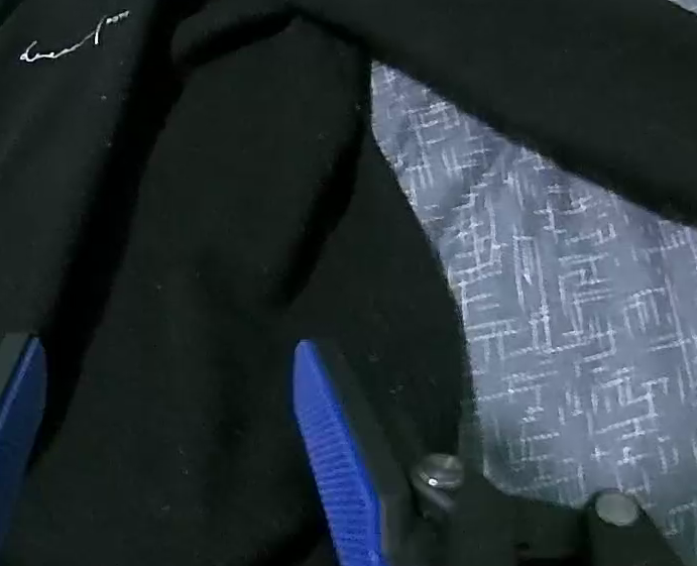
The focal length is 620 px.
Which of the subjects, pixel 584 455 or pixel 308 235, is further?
pixel 308 235

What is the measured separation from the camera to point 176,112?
0.31 meters

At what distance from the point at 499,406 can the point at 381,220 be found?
0.310 ft

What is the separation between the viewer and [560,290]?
0.23 m

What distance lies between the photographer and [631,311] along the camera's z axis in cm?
21.9

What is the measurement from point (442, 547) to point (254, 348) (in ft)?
0.60

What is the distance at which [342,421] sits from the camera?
0.10 meters

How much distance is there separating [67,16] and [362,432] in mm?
411

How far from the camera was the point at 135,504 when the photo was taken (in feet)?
0.73

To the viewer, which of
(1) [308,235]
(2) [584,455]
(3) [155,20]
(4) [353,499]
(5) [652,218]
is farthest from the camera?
(3) [155,20]

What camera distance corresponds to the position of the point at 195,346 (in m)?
0.25

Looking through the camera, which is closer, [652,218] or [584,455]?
[584,455]

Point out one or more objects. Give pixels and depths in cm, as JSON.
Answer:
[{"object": "blue patterned bedspread", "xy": [677, 358], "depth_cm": 20.3}]

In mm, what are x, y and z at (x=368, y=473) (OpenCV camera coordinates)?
(4, 27, 84)

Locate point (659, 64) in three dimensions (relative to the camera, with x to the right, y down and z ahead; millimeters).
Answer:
(138, -83, 229)

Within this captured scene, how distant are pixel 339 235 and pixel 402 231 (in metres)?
0.03

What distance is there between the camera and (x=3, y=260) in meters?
0.27

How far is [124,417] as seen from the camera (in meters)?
0.25
